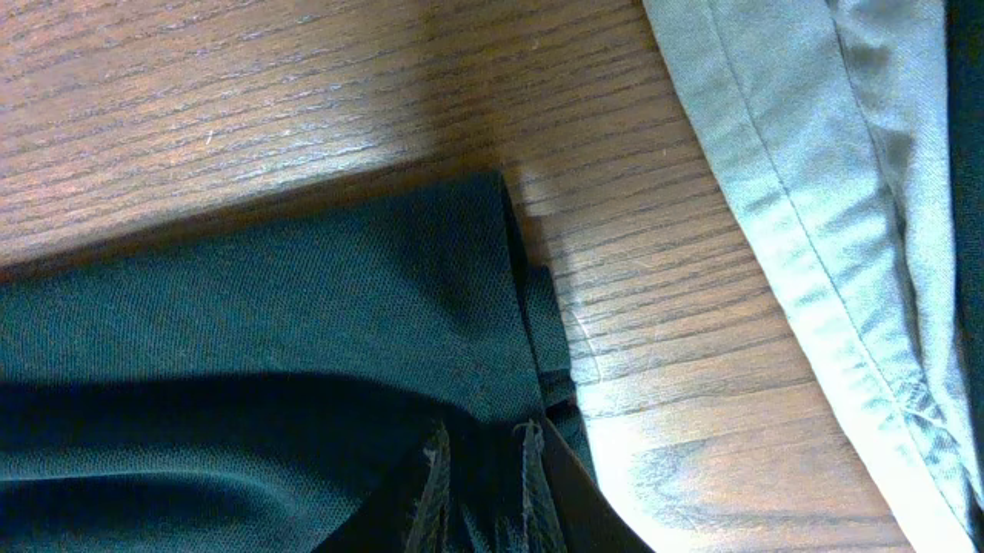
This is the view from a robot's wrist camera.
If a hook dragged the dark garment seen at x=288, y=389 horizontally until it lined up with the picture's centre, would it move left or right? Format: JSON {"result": "right"}
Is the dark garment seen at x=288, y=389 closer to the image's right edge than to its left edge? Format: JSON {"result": "no"}
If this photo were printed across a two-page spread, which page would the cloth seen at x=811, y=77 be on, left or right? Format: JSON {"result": "right"}
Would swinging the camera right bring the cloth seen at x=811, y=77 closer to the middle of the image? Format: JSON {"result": "yes"}
